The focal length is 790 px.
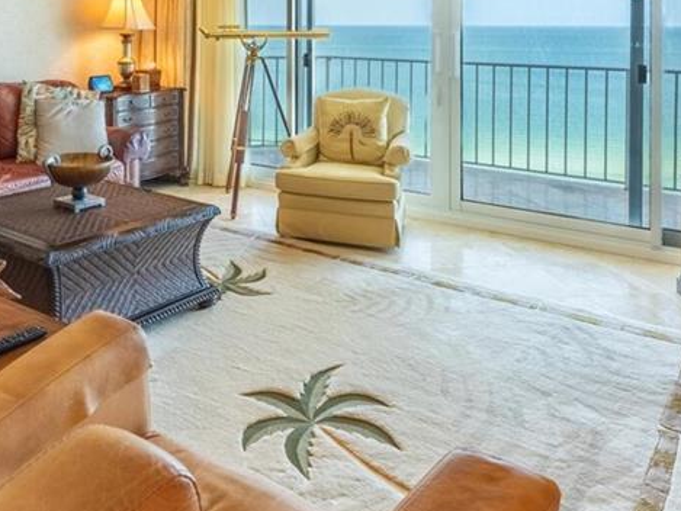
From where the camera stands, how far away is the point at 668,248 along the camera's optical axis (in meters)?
4.78

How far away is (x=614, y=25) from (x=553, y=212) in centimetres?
116

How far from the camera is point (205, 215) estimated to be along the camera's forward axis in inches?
131

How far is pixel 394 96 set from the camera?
4.97 metres

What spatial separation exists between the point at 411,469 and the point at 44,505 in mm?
1949

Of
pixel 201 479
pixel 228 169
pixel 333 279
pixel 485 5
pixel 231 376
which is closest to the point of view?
pixel 201 479

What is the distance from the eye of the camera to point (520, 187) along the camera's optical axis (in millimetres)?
5855

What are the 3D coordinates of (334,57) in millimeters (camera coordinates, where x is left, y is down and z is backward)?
(57, -1570, -6240)

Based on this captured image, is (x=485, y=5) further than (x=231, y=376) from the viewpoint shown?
Yes

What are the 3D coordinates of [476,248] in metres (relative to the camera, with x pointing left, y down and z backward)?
(-0.77, -0.05, -4.81)

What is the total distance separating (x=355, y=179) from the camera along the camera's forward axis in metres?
4.58

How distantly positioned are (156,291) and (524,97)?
3.47 m

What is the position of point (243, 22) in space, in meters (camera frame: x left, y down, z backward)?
(0.77, -1.83, -6.08)

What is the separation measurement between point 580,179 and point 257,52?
7.93ft

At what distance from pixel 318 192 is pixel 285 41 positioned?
1913 mm

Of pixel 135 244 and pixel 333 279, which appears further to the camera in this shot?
pixel 333 279

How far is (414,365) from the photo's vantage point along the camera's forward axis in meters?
3.12

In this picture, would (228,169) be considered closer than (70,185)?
No

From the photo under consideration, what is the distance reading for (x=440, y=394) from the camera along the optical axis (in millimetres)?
2897

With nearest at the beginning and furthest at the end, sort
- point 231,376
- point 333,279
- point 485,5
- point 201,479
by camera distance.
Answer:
1. point 201,479
2. point 231,376
3. point 333,279
4. point 485,5

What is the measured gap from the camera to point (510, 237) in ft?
16.8

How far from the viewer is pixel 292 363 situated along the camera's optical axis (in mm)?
3071

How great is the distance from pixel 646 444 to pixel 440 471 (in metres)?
1.71
